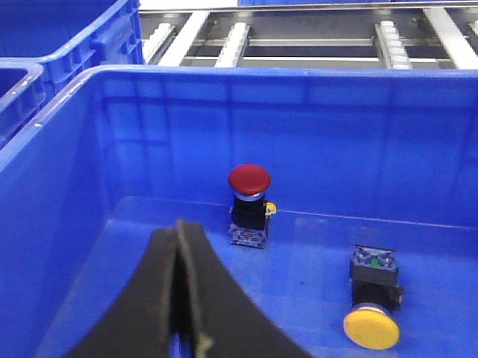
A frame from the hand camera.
Can I get the width of the red button at (250, 180)?
=> 1.4 inches
Guess how far the red button at (250, 180) is from the lens.
=> 16.4 inches
